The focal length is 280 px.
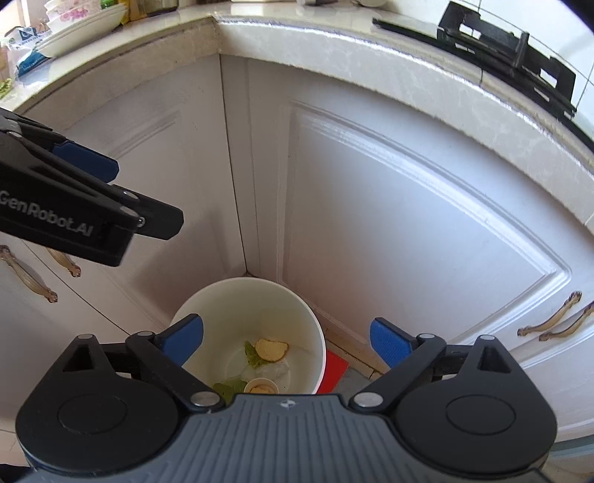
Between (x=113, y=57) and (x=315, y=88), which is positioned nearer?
(x=113, y=57)

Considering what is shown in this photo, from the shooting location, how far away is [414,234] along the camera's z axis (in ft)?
1.170

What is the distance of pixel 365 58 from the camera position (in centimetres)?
19.0

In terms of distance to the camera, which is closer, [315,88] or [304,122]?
[315,88]

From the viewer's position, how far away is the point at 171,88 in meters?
0.313

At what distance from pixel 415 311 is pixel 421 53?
427 mm

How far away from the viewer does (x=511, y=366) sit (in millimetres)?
59

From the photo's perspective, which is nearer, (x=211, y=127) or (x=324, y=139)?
(x=324, y=139)

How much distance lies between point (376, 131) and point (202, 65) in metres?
0.268

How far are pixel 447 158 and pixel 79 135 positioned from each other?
16.74 inches

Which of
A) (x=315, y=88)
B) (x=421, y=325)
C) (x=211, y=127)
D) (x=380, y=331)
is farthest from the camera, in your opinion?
(x=421, y=325)

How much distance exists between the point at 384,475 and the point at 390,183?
339 mm

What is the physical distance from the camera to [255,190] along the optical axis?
1.771 feet

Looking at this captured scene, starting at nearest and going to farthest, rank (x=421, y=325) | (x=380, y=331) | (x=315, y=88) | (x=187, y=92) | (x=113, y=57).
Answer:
(x=380, y=331), (x=113, y=57), (x=315, y=88), (x=187, y=92), (x=421, y=325)

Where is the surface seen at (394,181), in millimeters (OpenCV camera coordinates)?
(132, -93, 320)

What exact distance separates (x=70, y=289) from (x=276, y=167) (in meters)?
0.397

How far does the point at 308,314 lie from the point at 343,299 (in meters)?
0.218

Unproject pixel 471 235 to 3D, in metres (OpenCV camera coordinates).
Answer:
(0.228, -0.025, 0.290)

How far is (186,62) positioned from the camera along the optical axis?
24.9 cm

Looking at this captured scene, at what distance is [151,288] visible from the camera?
52.1cm

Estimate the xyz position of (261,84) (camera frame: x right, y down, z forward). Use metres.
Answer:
(-0.038, -0.241, 0.335)

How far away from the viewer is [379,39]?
0.171 m

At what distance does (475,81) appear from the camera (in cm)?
14.7
